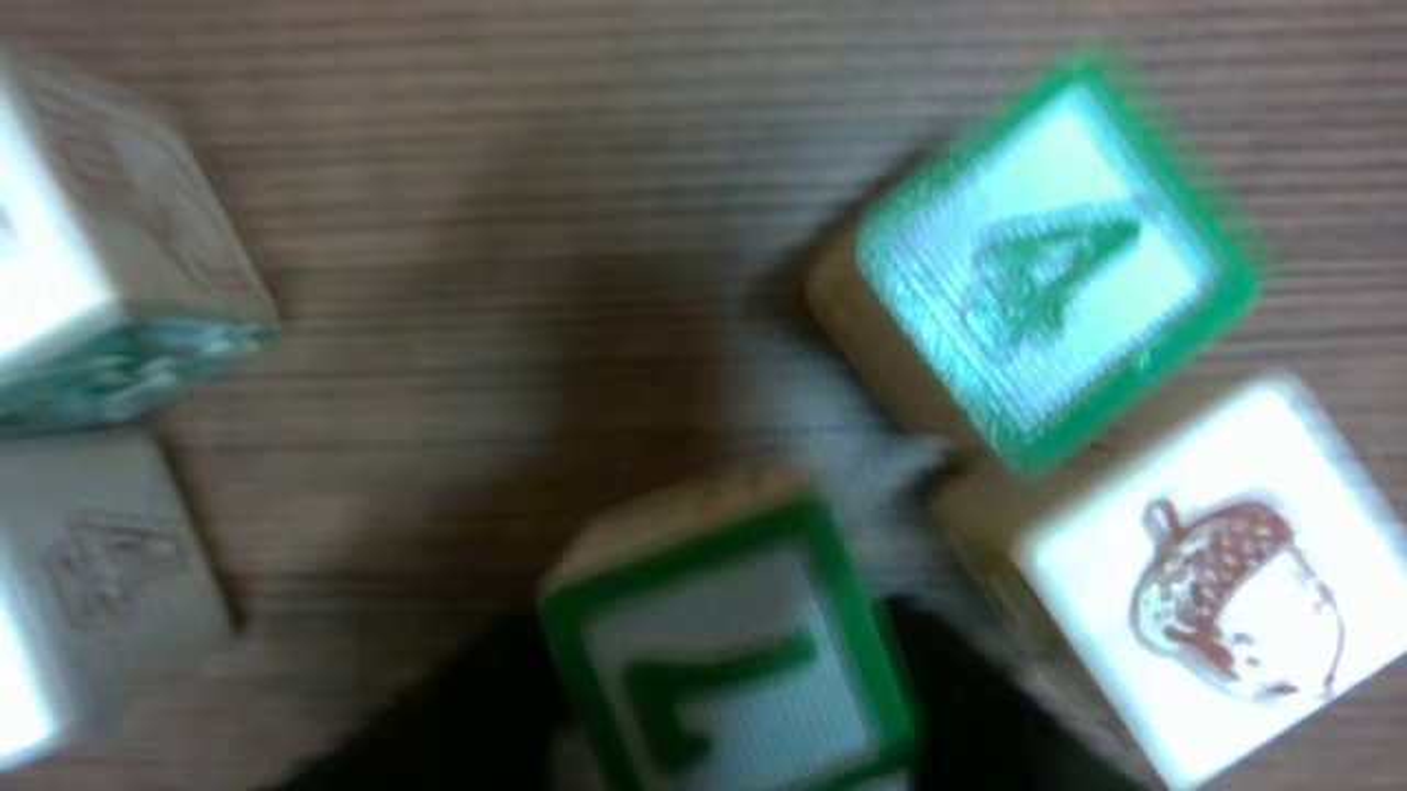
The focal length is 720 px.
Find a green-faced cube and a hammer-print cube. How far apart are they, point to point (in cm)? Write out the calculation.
Green-faced cube: at (719, 644), depth ≈ 6.8 cm
Hammer-print cube: at (1038, 275), depth ≈ 6.7 cm
Offset across the image ≈ 4.6 cm
Depth offset = 6.8 - 6.7 = 0.1 cm
Total distance = √(offset across the image² + depth offset²) = √(4.6² + 0.1²) = 4.6 cm
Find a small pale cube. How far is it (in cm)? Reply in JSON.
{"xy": [115, 618], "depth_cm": 8.1}
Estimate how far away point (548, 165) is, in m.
0.098
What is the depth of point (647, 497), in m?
0.099
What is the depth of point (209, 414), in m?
0.099
